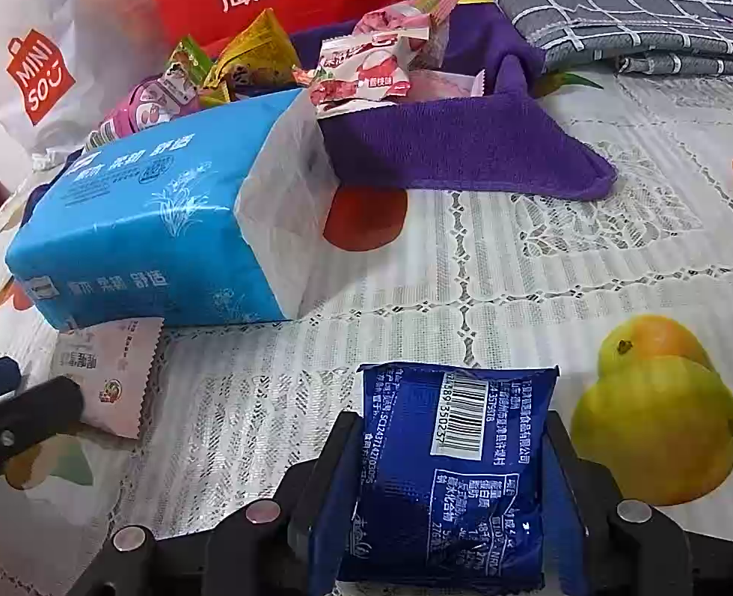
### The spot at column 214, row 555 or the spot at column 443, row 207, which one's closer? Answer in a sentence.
In this photo, of the spot at column 443, row 207 and the spot at column 214, row 555, the one closer to the camera is the spot at column 214, row 555.

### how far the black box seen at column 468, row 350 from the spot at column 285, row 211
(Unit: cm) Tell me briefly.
I can't see the black box here.

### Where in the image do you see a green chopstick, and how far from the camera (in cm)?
I can't find the green chopstick in this picture.

